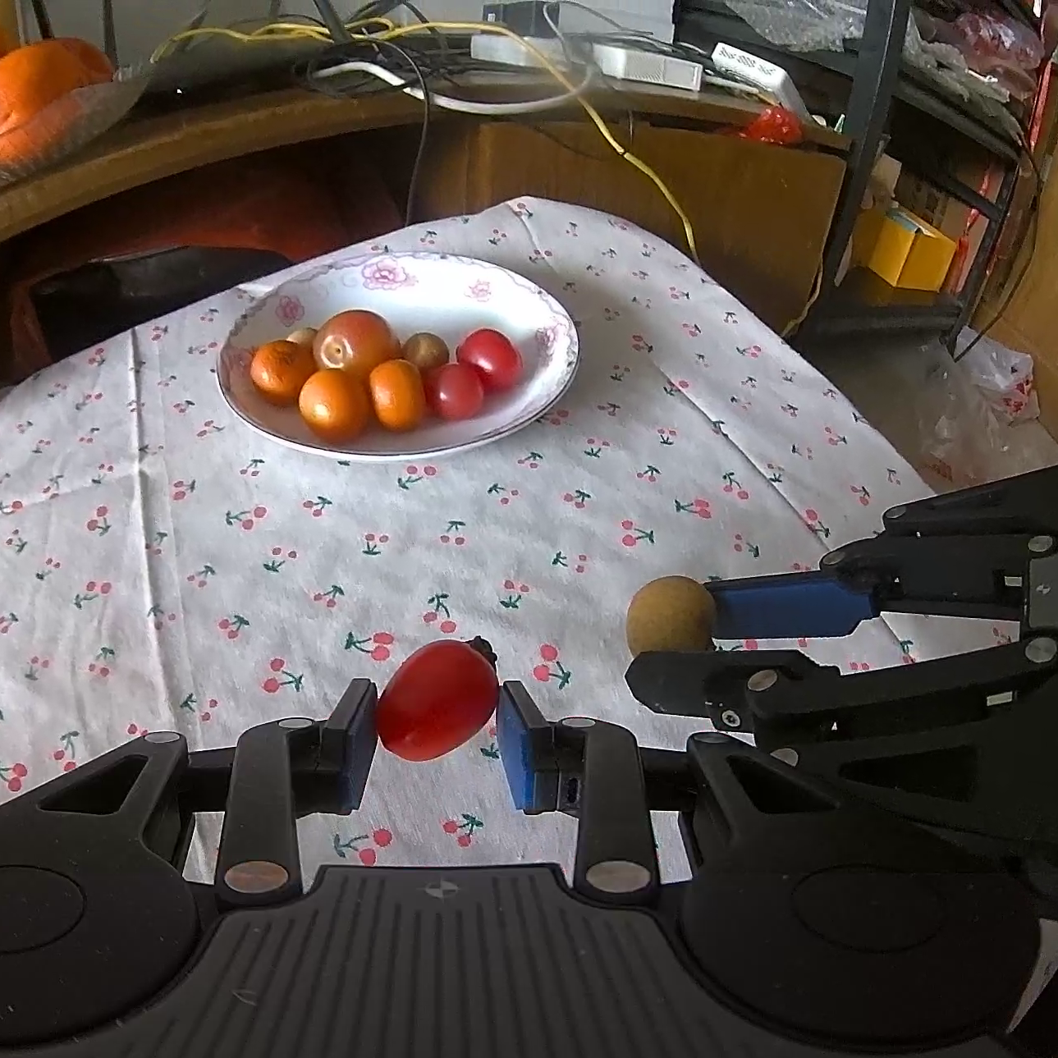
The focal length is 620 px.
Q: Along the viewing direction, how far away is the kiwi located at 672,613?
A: 16.1 cm
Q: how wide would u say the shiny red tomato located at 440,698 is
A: 2.5 cm
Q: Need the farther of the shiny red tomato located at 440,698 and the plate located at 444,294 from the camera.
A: The plate
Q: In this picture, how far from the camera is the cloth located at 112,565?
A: 24.9 cm
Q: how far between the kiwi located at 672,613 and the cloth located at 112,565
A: 23.0 cm
